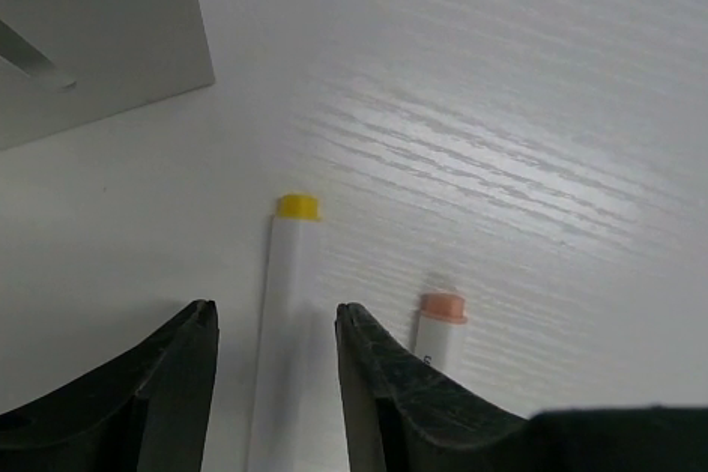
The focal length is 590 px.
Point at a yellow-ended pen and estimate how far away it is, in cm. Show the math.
Location: (295, 236)
Edges: (256, 396), (298, 401)
Apparent size = √((298 - 256)² + (401 - 396)²) = 42 px
Real size ≈ 1.2 cm
Distance = focal length · real size / apparent size = 590 · 1.2 / 42 = 16.9 cm
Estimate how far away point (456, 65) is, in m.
0.168
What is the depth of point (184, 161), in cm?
16.2
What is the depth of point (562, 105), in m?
0.170
